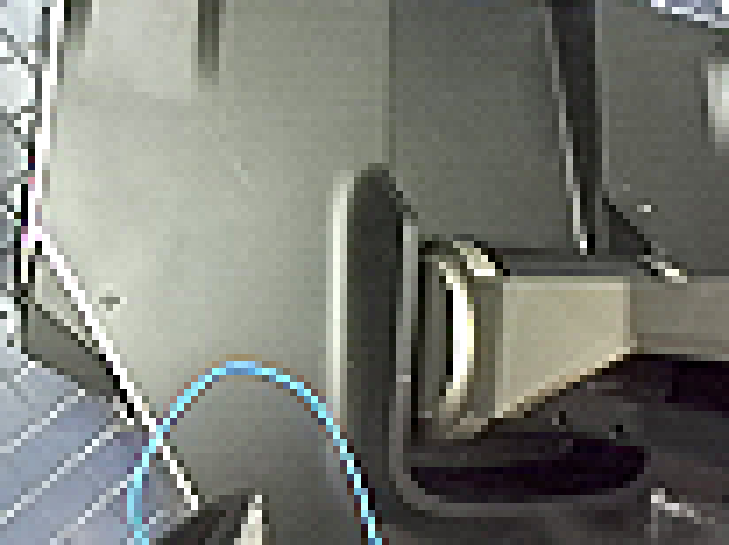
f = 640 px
**Question:** When you look at this photo, can you tell me which of the two, the spot at (109, 406) or the spot at (534, 102), is positioned farther away from the camera that took it?
**Answer:** The spot at (109, 406).

**Question:** is the spot at (265, 173) behind the spot at (654, 322) depth-wise
(yes/no)
**Answer:** Yes.

**Question:** Where along the depth axis is the spot at (244, 81), counting from the camera?
**Answer:** 0.419 m.

**Question:** Give me the range from the camera to the spot at (272, 31).
**Answer:** 0.432 m.

**Question:** How far from the camera would you say the spot at (583, 74) is?
**Answer:** 0.545 m.

**Question:** What's the length of the vector from the spot at (583, 74) to the spot at (654, 322)?
**Answer:** 0.346 m.

**Question:** From the spot at (534, 102), how far is the spot at (265, 173)?
**Answer:** 0.263 m.

